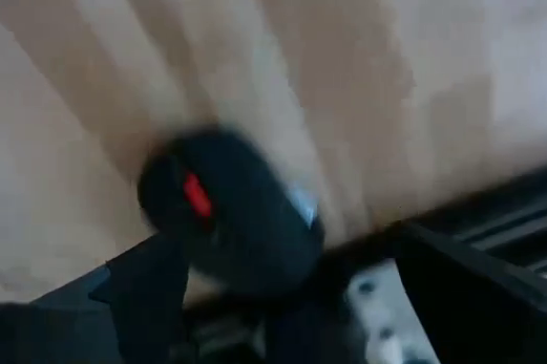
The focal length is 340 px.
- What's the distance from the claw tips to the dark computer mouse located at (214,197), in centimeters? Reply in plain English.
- 4.3 cm.
